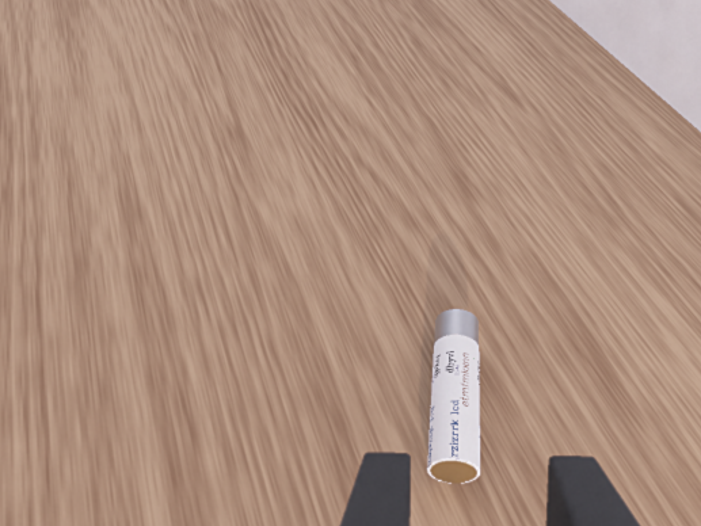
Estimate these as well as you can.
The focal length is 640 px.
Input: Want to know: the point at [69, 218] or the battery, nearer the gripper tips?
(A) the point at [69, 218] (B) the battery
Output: (B) the battery
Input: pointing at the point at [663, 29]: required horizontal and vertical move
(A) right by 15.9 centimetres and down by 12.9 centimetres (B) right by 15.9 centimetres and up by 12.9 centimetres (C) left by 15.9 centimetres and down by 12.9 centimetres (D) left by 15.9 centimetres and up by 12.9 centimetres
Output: (B) right by 15.9 centimetres and up by 12.9 centimetres
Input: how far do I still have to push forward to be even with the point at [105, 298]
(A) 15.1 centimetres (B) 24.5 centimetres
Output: (A) 15.1 centimetres
